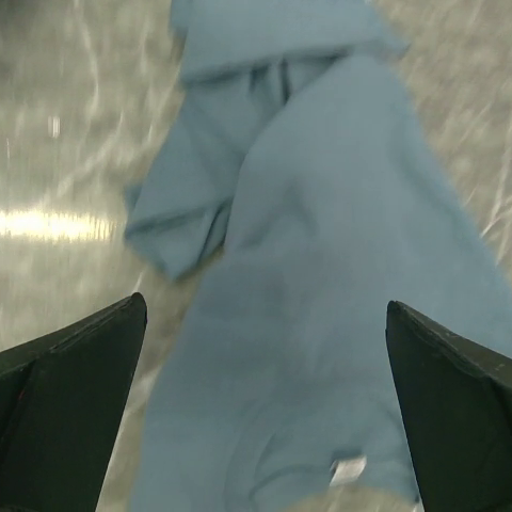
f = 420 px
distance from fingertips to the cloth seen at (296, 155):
14.8 cm
